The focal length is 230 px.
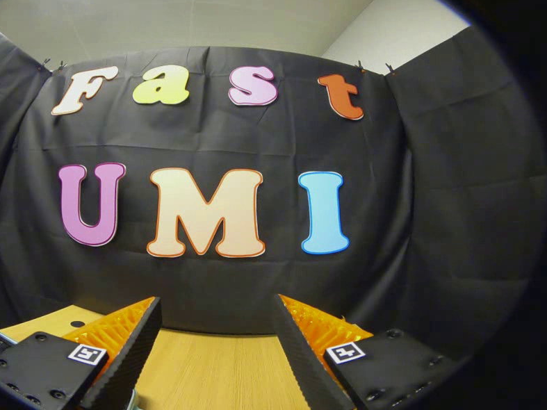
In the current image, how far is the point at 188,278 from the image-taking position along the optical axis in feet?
2.030

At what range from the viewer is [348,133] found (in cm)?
82.6

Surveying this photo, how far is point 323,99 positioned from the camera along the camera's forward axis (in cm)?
82.6

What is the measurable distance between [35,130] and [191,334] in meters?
1.150

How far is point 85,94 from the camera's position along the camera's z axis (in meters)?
0.568

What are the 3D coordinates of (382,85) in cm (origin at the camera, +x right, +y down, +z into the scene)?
(63.9, -69.1, 92.6)

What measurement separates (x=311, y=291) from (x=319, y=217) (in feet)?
0.955

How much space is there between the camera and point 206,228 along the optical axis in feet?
2.126

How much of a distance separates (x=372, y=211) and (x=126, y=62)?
4.204 feet

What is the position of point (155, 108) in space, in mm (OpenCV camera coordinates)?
(-410, -405, 653)

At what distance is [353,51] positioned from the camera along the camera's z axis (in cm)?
144.6

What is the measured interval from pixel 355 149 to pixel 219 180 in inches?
21.47

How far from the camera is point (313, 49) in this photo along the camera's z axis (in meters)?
1.883

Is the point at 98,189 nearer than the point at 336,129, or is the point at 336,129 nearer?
the point at 98,189

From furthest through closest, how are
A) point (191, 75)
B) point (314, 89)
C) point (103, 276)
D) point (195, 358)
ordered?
point (314, 89) → point (191, 75) → point (103, 276) → point (195, 358)

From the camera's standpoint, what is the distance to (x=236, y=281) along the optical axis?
2.154 ft

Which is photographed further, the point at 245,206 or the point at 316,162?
the point at 316,162

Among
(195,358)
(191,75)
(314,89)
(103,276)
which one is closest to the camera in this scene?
(195,358)

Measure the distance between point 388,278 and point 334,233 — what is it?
1.271 feet

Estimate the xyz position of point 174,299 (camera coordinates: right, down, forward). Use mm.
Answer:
(-296, 352, 599)

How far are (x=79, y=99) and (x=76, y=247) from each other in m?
0.708

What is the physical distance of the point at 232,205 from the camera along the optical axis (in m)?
0.684

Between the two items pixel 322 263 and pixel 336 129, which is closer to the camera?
pixel 322 263
